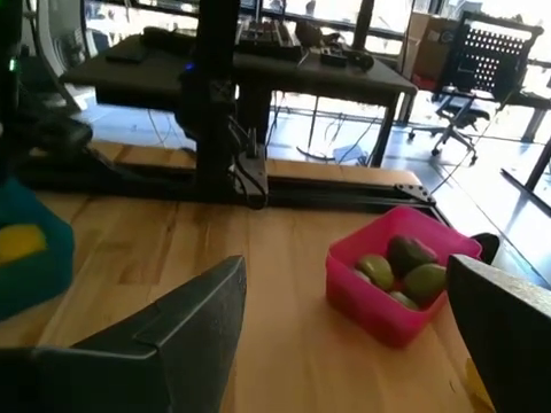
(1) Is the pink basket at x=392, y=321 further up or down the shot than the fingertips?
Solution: down
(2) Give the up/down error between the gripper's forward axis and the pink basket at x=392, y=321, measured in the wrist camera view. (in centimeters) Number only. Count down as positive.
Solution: +19
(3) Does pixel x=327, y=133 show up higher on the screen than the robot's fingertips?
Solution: yes
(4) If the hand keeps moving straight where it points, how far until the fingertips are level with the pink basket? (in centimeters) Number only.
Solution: 22
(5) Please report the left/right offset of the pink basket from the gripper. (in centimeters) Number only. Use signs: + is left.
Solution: -6
